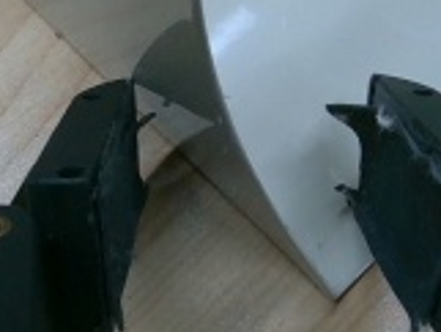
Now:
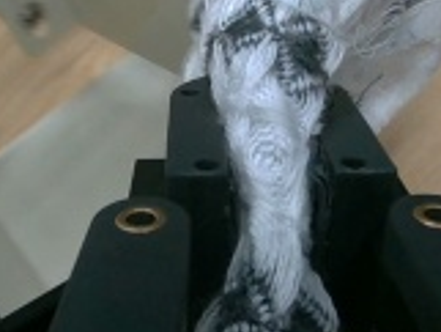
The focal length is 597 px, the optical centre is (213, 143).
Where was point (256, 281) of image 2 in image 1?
moved
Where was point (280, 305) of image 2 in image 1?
moved
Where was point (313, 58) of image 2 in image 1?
moved
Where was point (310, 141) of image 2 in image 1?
moved
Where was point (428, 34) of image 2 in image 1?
moved
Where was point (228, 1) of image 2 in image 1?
moved
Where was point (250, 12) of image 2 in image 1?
moved
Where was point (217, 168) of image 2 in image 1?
on the gripper
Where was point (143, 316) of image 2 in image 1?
on the gripper
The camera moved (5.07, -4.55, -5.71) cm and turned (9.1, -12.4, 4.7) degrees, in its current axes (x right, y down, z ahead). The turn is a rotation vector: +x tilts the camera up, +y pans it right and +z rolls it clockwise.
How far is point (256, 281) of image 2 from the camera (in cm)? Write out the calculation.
Match in image 1: it moved, so can't triangulate
Depth ≈ 7.7 cm
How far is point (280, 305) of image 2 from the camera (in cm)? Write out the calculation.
Match in image 1: it moved, so can't triangulate
Depth ≈ 7.6 cm
